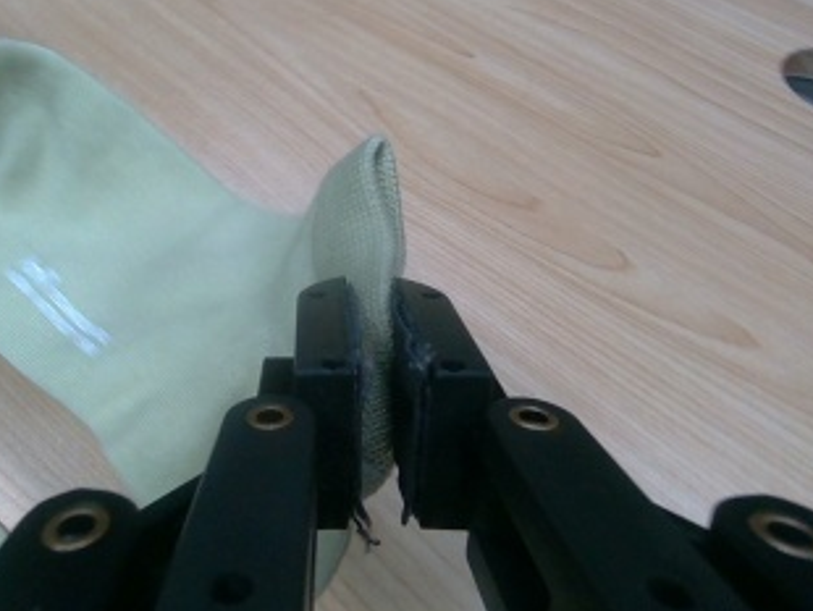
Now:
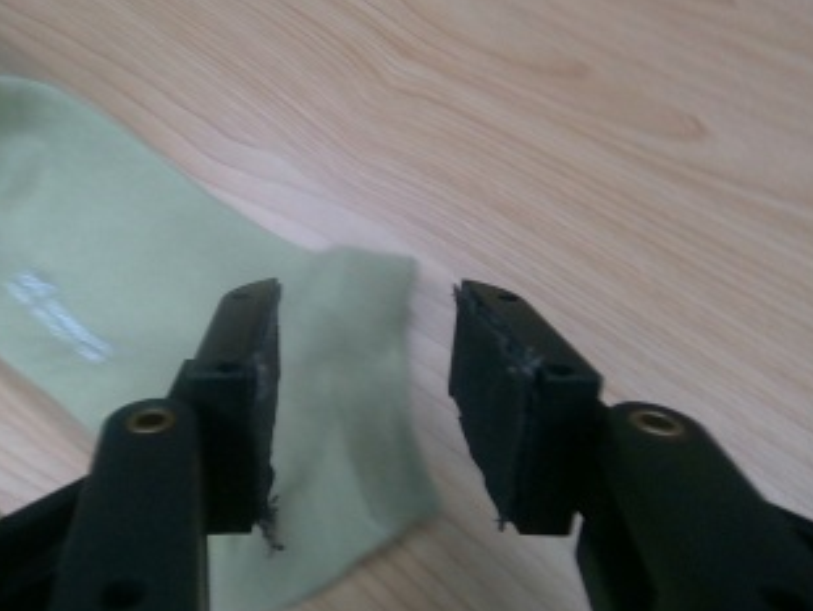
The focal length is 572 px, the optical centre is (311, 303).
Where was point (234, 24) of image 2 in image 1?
[249, 141]
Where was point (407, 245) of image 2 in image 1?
hidden
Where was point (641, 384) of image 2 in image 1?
hidden
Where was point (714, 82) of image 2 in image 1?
[640, 222]
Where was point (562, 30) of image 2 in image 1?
[521, 167]
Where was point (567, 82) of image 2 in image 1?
[522, 214]
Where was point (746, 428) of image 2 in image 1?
hidden
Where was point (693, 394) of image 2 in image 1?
hidden
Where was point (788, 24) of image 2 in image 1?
[700, 177]
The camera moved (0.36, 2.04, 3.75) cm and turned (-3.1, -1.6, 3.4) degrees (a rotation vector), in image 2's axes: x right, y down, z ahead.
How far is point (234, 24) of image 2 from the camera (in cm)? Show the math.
In image 1: (249, 141)
Lens distortion: small
Without the rotation = (249, 141) rotated by (3.1, 1.6, -3.4) degrees = (254, 111)
Parallax in y = 111 - 24 = 87 px
Pixels from centre = 111 - 303 = -192 px
Depth = (focal length * move down - pixels from centre * move ahead) / parallax = (572 * 2.04 - (-192) * 3.75) / 87 = (1166.88 - (-720)) / 87 = 1886.88 / 87 = 21.7 cm
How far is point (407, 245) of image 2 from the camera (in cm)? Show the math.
In image 1: hidden, so can't triangulate
Depth by eye ~ 17.0 cm
